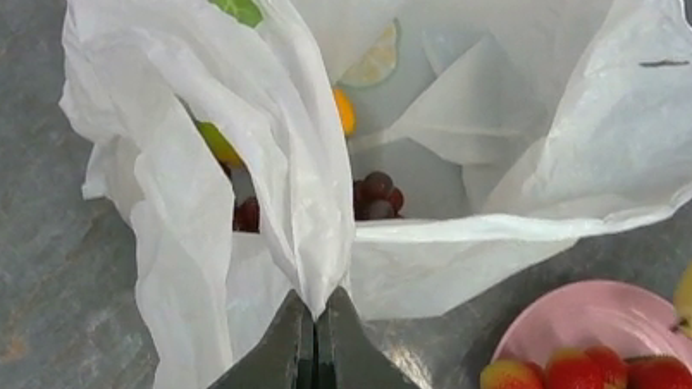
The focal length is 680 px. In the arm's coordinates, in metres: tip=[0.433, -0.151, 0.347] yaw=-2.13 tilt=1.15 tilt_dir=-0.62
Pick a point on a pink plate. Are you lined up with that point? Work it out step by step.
Pink plate: at (596, 312)
Spot straight below the gripper: (317, 300)
Gap right in the image ≈ 0.256 m
Gap up in the image ≈ 0.043 m
Image right, in the arm's axes = (cos(yaw), sin(yaw)) = (cos(-2.13), sin(-2.13)) = (-0.531, -0.848)
Image up, in the arm's axes = (-sin(yaw), cos(yaw)) = (0.848, -0.531)
Move = gap right × image right + gap up × image up = 0.256 × (-0.531, -0.848) + 0.043 × (0.848, -0.531) = (-0.099, -0.240) m
Target = tip + move = (0.433, -0.151) + (-0.099, -0.240) = (0.334, -0.391) m
Length of the move = √((-0.099)² + (-0.240)²) = 0.260 m
Lined up (within 0.02 m)? 0.260 ≥ 0.02, so no
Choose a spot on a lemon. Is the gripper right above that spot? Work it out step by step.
Lemon: at (377, 62)
Spot straight below the gripper: (317, 300)
Gap right in the image ≈ 0.078 m
Gap up in the image ≈ 0.211 m
Image right, in the arm's axes = (cos(yaw), sin(yaw)) = (cos(-2.13), sin(-2.13)) = (-0.531, -0.848)
Image up, in the arm's axes = (-sin(yaw), cos(yaw)) = (0.848, -0.531)
Move = gap right × image right + gap up × image up = 0.078 × (-0.531, -0.848) + 0.211 × (0.848, -0.531) = (0.138, -0.178) m
Target = tip + move = (0.433, -0.151) + (0.138, -0.178) = (0.571, -0.329) m
Length of the move = √(0.138² + (-0.178)²) = 0.225 m
Lined up (within 0.02 m)? 0.225 ≥ 0.02, so no
